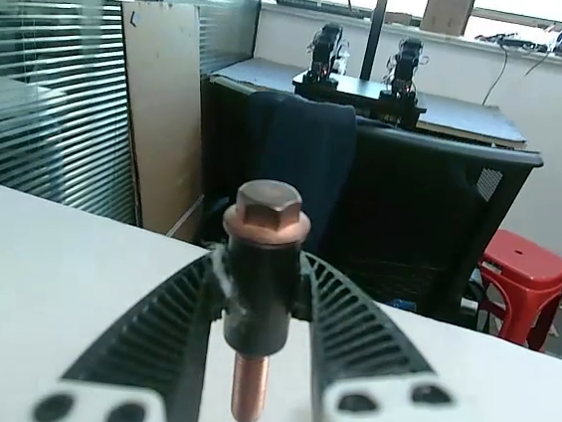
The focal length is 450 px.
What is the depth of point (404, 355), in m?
0.088
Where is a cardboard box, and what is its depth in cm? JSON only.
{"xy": [447, 10], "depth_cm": 189.1}
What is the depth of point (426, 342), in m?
0.485
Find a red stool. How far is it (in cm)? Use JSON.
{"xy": [529, 276], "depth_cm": 119.2}
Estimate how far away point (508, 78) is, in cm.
192.0
